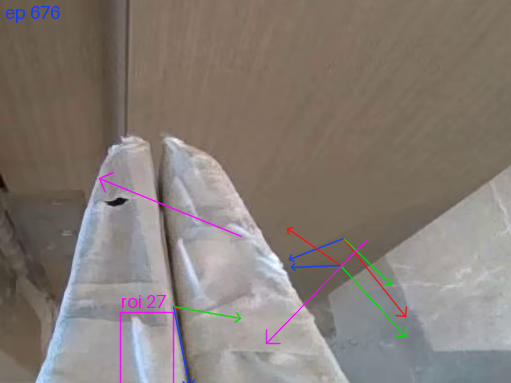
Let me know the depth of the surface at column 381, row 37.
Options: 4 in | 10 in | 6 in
10 in
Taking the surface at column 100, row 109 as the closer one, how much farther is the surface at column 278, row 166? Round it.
2 in.
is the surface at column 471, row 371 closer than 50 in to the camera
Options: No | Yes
Yes
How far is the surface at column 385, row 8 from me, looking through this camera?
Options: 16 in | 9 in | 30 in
9 in
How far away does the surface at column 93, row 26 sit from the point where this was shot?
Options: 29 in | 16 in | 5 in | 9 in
9 in
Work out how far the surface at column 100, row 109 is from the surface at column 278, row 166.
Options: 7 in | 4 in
4 in
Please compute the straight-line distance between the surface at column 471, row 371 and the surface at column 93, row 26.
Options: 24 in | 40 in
24 in
